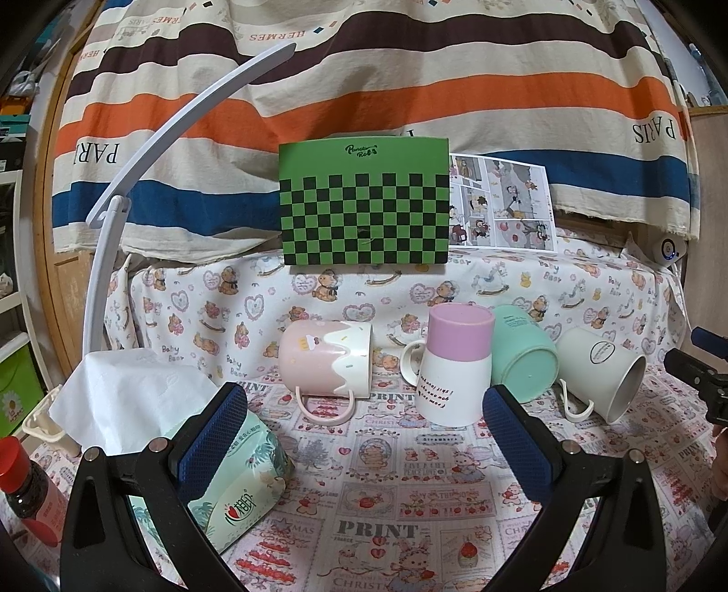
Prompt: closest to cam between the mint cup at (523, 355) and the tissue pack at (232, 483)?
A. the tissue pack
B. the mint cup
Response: A

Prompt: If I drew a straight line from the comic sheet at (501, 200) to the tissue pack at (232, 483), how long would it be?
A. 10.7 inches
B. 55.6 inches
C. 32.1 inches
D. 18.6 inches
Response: D

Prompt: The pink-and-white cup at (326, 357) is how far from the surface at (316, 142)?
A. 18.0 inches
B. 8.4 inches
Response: B

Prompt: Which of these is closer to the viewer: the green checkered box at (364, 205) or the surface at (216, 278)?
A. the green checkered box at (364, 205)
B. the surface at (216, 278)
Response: A

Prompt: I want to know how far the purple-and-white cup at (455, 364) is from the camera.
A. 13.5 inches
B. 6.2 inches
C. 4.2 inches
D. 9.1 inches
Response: D

